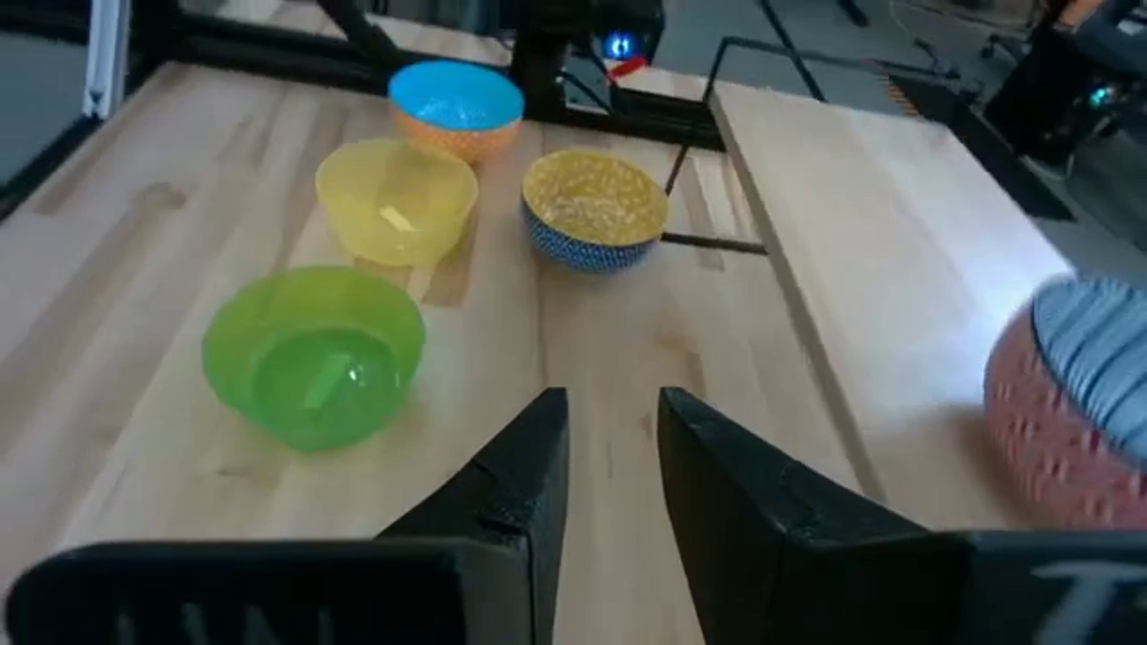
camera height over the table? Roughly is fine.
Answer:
The camera is at 318 millimeters.
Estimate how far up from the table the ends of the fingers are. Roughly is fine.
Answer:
The drop is 229 millimeters.
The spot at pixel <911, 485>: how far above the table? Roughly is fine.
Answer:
Its height is 147 millimeters.
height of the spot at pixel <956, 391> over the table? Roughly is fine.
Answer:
Its height is 148 millimeters.
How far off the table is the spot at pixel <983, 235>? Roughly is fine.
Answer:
It's 148 millimeters up.
